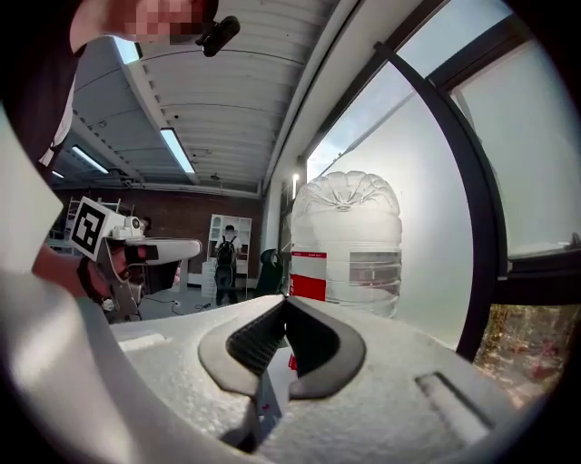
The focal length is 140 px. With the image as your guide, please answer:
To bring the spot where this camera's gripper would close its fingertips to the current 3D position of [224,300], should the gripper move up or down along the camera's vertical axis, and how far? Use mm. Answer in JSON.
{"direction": "down", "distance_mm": 1286}

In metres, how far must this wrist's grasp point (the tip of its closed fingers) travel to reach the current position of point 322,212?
0.161

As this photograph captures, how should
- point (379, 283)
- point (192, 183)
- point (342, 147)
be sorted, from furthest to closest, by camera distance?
point (192, 183)
point (342, 147)
point (379, 283)

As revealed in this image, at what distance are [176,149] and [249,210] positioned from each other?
217.6cm

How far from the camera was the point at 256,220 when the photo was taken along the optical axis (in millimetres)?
3509

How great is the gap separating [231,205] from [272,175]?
4.796 feet

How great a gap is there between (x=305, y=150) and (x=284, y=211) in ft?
3.857

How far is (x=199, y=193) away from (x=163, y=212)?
3.656ft

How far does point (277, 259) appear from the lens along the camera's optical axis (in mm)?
1232

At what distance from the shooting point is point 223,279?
2312 millimetres

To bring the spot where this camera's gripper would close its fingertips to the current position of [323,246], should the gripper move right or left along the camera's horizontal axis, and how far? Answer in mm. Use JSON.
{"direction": "right", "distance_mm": 62}

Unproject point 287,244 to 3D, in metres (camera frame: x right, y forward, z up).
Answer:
(-0.042, 2.384, -0.220)

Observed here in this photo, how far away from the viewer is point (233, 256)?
2.501 m

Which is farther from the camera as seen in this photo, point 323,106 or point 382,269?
point 323,106

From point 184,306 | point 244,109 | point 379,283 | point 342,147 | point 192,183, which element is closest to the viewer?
point 379,283

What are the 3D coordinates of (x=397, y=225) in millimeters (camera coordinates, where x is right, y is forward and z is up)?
(192, 210, 12)

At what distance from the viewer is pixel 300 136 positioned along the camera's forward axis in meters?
1.570

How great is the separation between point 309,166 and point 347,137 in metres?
0.847

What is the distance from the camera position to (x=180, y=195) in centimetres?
306.8

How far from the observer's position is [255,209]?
139.90 inches

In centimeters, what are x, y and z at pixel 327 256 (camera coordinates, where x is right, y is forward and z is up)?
(5.9, 21.2, -4.0)

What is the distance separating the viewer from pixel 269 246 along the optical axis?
260.9 centimetres

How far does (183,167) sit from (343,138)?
101.84 inches

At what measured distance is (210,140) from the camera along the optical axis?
6.290 feet

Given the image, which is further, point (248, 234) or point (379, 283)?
point (248, 234)

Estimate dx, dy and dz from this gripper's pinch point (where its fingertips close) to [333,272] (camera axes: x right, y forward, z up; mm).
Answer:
(75, 98, -10)

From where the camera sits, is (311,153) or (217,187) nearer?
(311,153)
